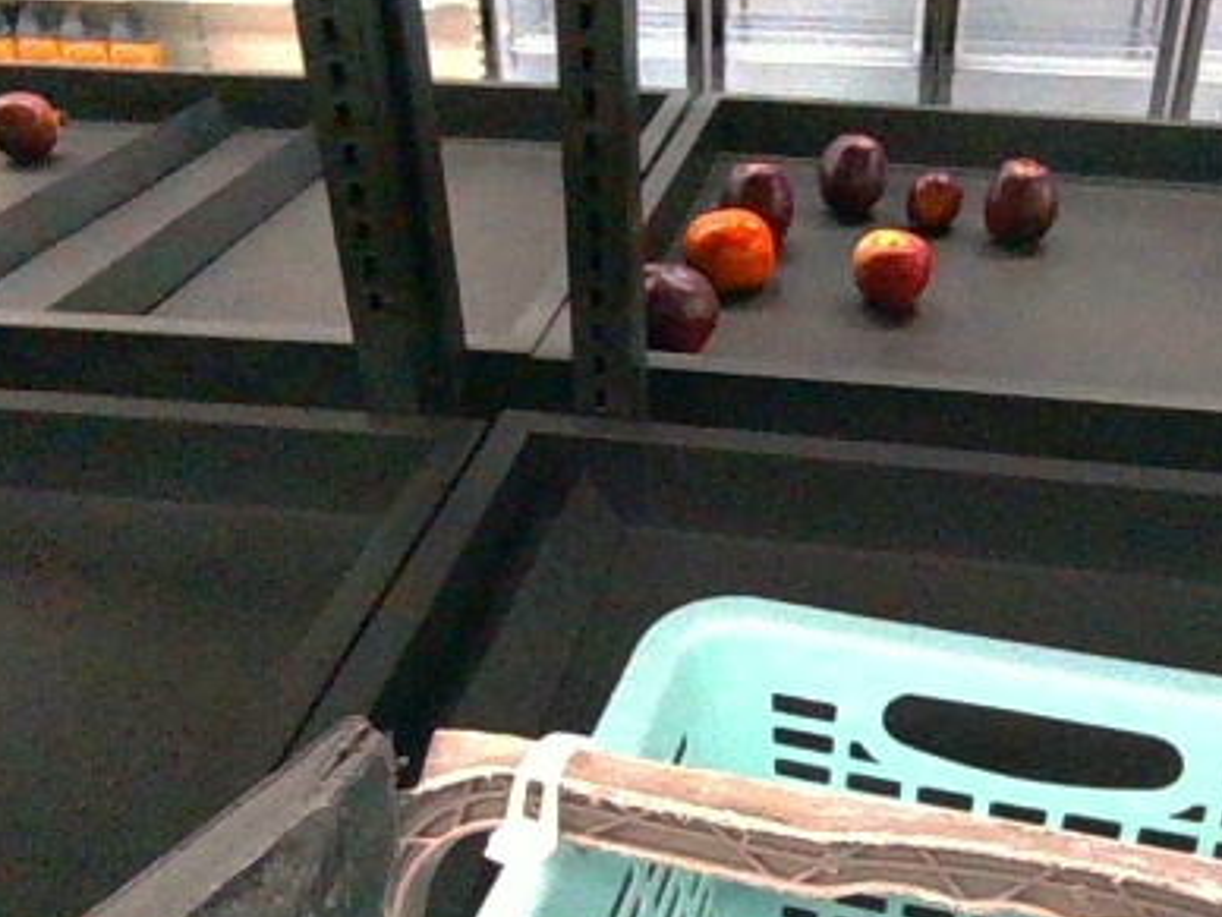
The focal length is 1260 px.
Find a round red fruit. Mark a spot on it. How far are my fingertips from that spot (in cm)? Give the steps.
Where the fingertips would meet: at (895, 759), depth ≈ 10.2 cm
Round red fruit: at (889, 269), depth ≈ 118.3 cm
Forward = object depth - fingertip depth = 118.3 - 10.2 = 108.1 cm
Right of the fingertips ≈ 8.9 cm
Down from the fingertips ≈ -23.2 cm
Total distance = sqrt(forward^2 + right^2 + down^2) = sqrt(108.1^2 + 8.9^2 + (-23.2)^2) = 110.9 cm
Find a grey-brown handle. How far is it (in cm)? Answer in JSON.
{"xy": [1040, 868], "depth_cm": 23.9}
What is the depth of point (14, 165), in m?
1.50
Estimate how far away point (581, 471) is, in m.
0.84
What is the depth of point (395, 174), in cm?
78.9
